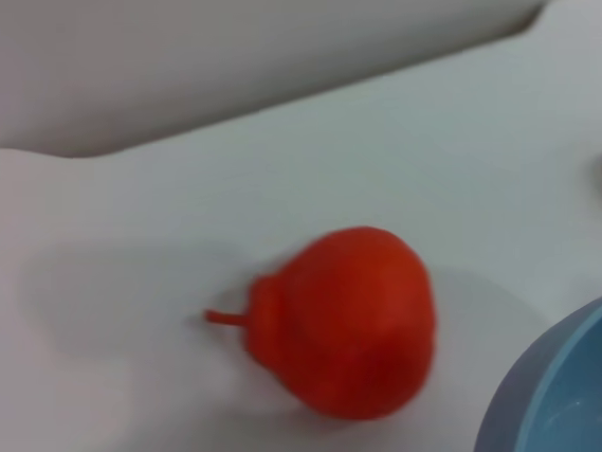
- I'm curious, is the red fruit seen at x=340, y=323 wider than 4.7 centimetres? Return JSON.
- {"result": true}
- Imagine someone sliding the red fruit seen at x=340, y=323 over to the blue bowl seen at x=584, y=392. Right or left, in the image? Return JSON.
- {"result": "right"}
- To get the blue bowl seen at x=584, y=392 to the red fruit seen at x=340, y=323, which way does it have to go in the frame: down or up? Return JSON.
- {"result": "up"}
